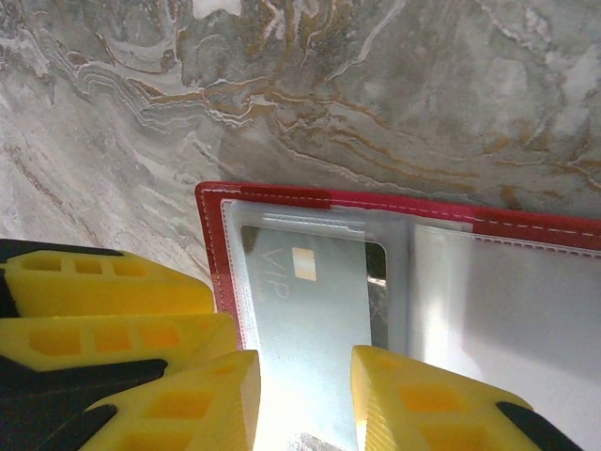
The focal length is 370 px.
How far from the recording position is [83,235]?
0.235m

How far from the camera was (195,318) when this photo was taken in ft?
0.360

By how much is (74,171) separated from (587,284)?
0.239 metres

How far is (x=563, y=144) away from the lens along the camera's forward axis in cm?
7.9

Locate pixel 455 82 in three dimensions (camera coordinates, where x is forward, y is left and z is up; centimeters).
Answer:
(8.7, -3.7, 3.4)

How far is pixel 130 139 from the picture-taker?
16.9 cm

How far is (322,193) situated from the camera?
11.7 cm

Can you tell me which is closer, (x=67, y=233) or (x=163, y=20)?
(x=163, y=20)

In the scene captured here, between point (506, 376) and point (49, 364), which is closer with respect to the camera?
point (49, 364)

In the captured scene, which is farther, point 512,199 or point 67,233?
point 67,233

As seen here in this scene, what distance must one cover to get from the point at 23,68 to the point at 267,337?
0.660ft

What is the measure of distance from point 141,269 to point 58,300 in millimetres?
28

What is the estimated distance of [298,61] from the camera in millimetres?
108

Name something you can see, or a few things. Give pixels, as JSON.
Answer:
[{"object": "empty clear pocket", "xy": [507, 301]}]

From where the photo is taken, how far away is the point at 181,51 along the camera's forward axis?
132 millimetres

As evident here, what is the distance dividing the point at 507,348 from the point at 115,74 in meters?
0.181

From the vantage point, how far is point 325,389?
0.470 ft

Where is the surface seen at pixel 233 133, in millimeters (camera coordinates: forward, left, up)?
(132, 25, 33)
